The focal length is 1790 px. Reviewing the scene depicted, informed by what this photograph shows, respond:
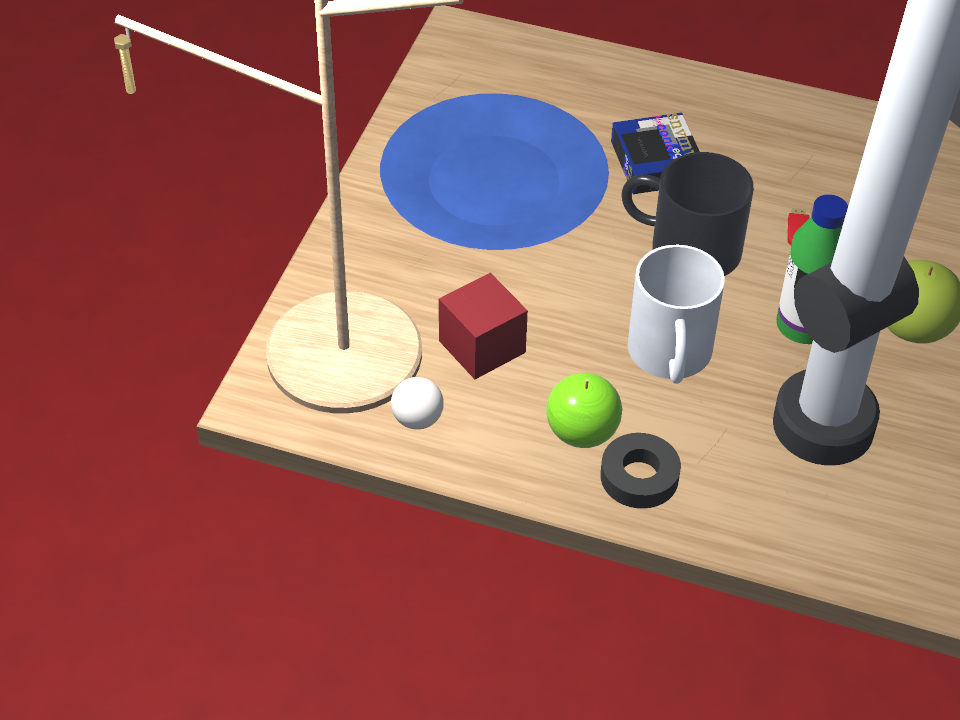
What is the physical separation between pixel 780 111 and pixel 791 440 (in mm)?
457

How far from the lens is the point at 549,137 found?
1.83 meters

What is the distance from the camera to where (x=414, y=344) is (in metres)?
1.63

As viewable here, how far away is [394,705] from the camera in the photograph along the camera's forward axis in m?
2.26

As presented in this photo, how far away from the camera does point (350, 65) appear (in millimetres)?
3082

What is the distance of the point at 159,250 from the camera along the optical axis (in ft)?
9.13

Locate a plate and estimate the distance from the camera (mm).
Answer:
[494, 171], 1801 mm

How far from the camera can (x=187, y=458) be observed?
99.07 inches

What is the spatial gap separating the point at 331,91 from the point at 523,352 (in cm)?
35.4

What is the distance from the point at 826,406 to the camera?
5.027 feet

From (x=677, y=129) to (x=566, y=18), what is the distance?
1414mm

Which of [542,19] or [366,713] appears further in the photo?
[542,19]

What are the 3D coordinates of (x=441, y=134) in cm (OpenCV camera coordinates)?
(-3.9, -23.0, 182.8)

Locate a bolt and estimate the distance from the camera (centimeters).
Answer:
(123, 47), 141.1 centimeters

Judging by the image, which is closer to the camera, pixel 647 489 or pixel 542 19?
pixel 647 489

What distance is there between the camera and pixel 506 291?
63.74 inches

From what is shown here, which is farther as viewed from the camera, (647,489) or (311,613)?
(311,613)

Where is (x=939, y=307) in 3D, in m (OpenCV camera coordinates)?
(0.413, -0.047, 1.610)

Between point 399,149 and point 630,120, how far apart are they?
23.7 cm
